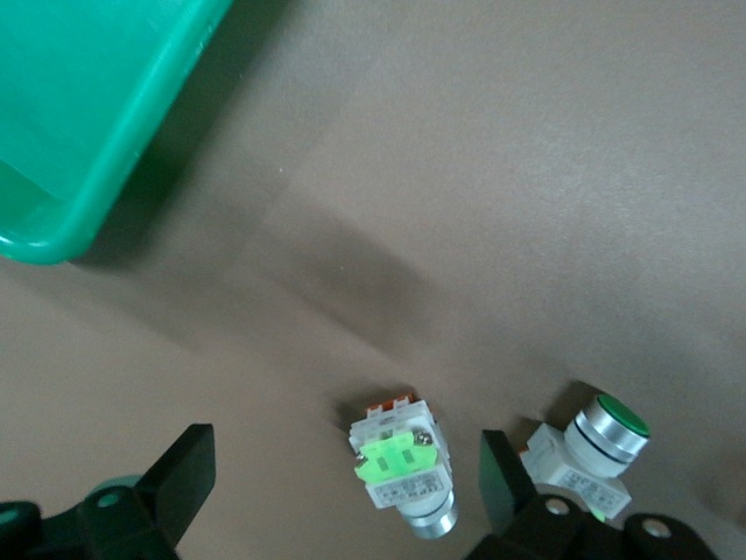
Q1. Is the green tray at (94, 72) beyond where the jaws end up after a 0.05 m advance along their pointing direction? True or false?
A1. false

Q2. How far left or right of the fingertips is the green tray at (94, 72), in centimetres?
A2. left: 9.9 cm

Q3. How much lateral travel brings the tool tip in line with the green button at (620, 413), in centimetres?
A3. right: 11.7 cm

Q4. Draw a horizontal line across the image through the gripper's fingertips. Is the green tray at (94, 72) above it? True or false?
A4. true

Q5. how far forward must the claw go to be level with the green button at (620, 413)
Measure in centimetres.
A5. 3.2 cm

